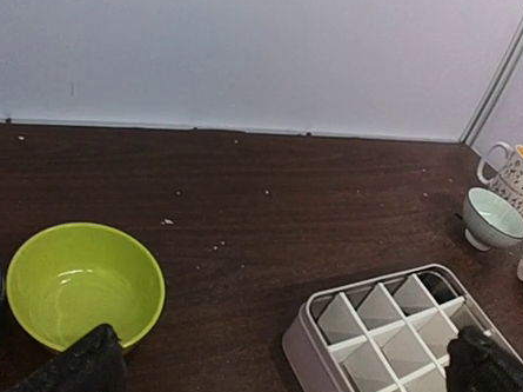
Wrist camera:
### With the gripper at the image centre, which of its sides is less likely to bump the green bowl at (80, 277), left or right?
right

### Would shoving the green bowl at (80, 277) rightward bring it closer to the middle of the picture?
yes

